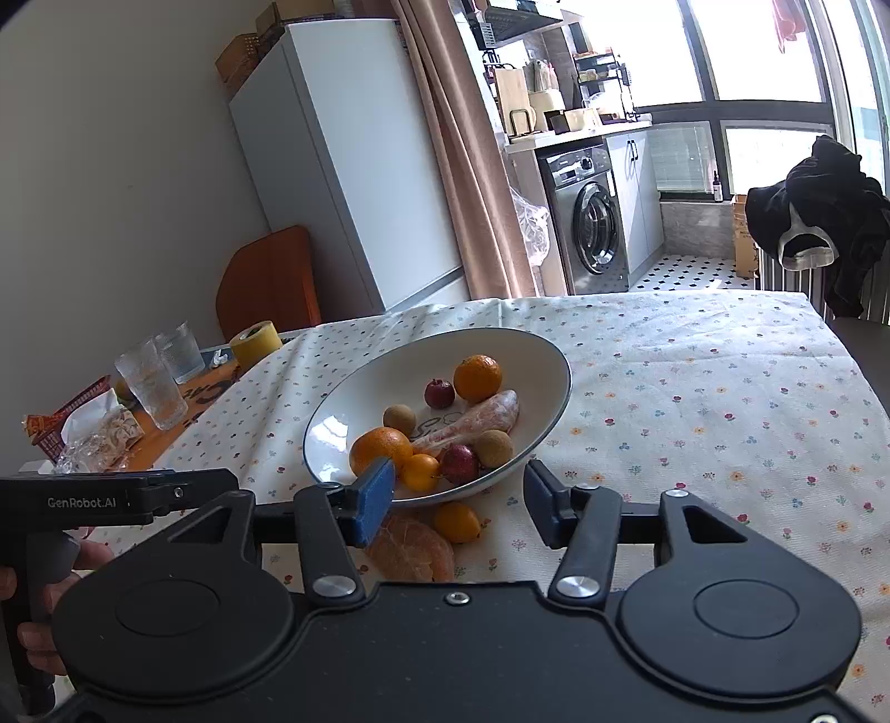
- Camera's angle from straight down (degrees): 63
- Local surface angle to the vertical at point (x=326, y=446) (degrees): 47
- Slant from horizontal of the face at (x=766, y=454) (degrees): 0
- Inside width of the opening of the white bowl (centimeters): 19.4
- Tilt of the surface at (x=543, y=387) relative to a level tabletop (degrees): 36
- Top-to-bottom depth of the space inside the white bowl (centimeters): 3.4
